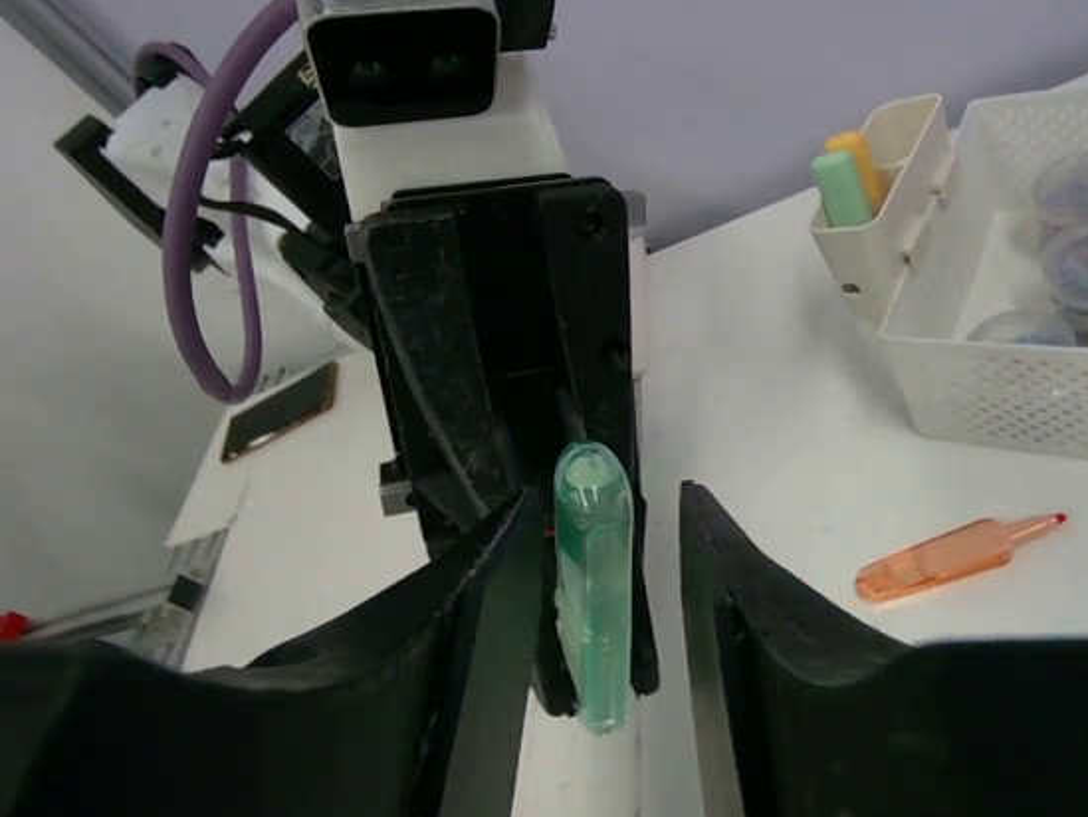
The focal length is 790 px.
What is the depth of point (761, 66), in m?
0.646
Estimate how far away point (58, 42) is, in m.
0.639
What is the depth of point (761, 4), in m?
0.607
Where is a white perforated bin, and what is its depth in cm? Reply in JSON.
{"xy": [958, 227], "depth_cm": 50.7}
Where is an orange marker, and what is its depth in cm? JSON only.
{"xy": [976, 548], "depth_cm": 42.6}
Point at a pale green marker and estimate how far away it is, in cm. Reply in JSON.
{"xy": [591, 484], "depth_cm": 14.5}
